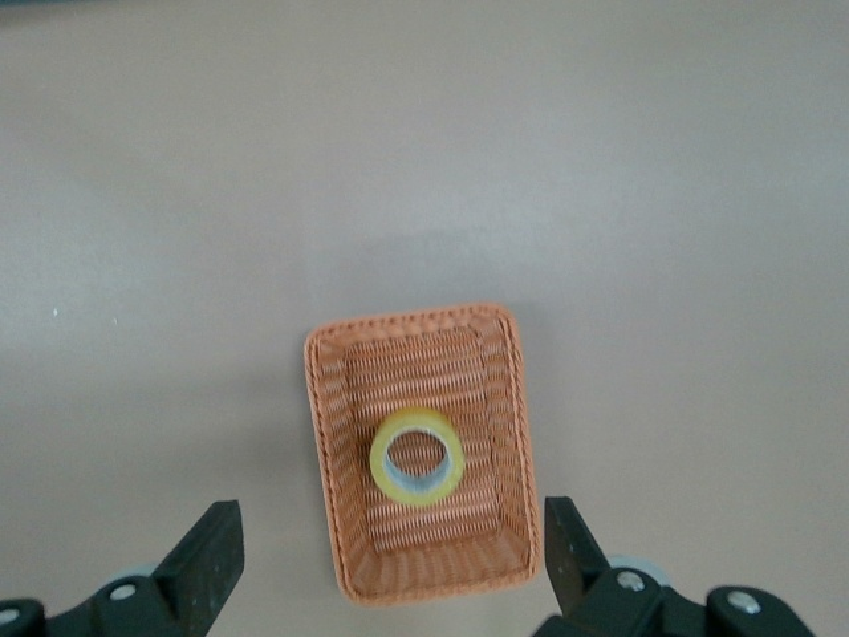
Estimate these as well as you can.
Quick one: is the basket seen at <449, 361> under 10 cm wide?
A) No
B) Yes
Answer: A
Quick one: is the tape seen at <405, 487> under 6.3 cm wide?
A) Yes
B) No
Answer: B
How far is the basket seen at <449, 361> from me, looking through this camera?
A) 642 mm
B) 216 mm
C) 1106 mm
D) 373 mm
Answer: A
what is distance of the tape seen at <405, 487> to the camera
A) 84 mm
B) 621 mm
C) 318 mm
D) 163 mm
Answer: B
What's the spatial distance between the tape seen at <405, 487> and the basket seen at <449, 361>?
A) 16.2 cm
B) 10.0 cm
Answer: A
